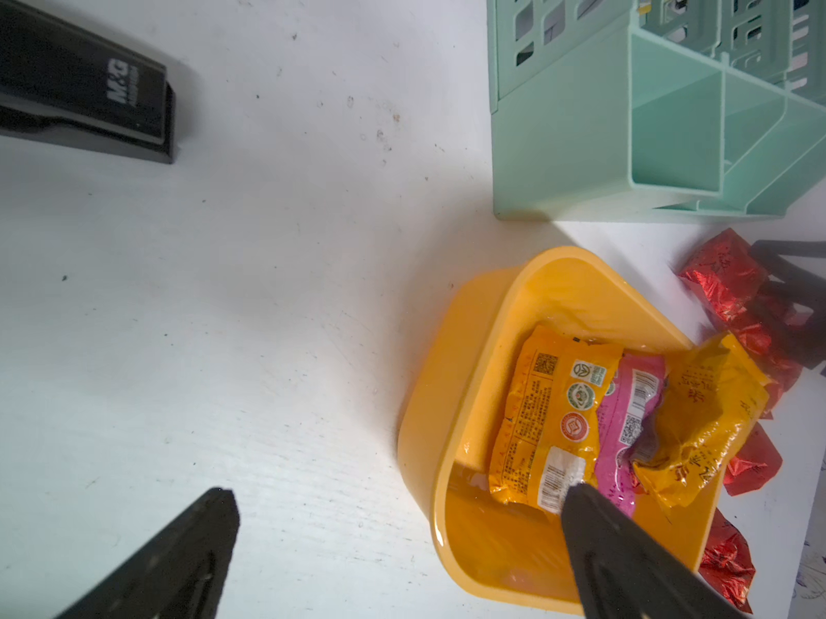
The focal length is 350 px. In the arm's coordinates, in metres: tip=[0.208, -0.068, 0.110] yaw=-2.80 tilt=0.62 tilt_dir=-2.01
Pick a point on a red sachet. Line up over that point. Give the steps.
Red sachet: pixel (754, 467)
Where the gripper would land: (318, 399)
Error right in the image ≈ 0.418 m
Error up in the image ≈ -0.110 m
Image right, in the arm's axes = (cos(yaw), sin(yaw)) = (cos(-2.80), sin(-2.80)) = (-0.942, -0.335)
Image up, in the arm's axes = (-sin(yaw), cos(yaw)) = (0.335, -0.942)
Move = error right * image right + error up * image up = 0.418 * (-0.942, -0.335) + (-0.110) * (0.335, -0.942) = (-0.431, -0.036) m
Goal = tip + move = (0.208, -0.068) + (-0.431, -0.036) = (-0.223, -0.104) m
Length of the move = sqrt((-0.431)^2 + (-0.036)^2) = 0.433 m
Lined up already (within 0.02 m)? 0.433 >= 0.02, so no
